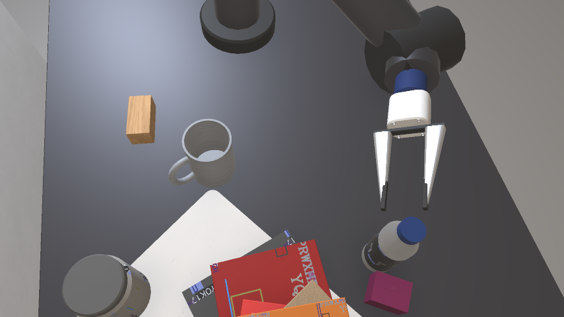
The mug at (206, 147) lies at roughly 24.2 inches from the camera.
The camera is separated from the block at (388, 293) by 20.1 inches.
By my estimate, the bottle at (393, 244) is 18.1 inches from the camera.
Pixel (497, 147) sits 66.7 inches from the camera.
The z-distance from the camera to pixel (205, 162) is 20.5 inches.
Pixel (324, 213) is at a depth of 23.4 inches.
The depth of pixel (100, 309) is 16.3 inches.
In the real scene, the block at (388, 293) and pixel (205, 162) are separated by 11.8 inches, point to point.
